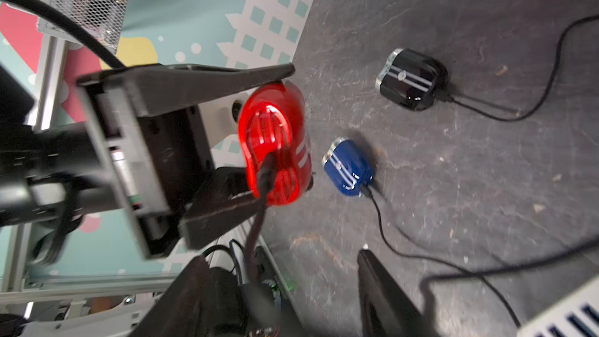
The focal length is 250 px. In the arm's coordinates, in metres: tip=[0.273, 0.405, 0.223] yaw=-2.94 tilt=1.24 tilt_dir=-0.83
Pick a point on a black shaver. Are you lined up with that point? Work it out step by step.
Black shaver: at (412, 78)
Going straight down, the gripper lands at: (499, 278)
Gap right in the picture ≈ -0.005 m
Gap up in the picture ≈ 0.176 m
Picture right, in the arm's axes = (cos(yaw), sin(yaw)) = (cos(-2.94), sin(-2.94)) = (-0.980, -0.200)
Picture up, in the arm's axes = (-sin(yaw), cos(yaw)) = (0.200, -0.980)
Move = gap right × picture right + gap up × picture up = -0.005 × (-0.980, -0.200) + 0.176 × (0.200, -0.980) = (0.040, -0.171) m
New position = tip + move = (0.273, 0.405) + (0.040, -0.171) = (0.313, 0.234) m
Length of the move = √(0.040² + (-0.171)²) = 0.176 m
Lined up (within 0.02 m)? 0.176 ≥ 0.02, so no
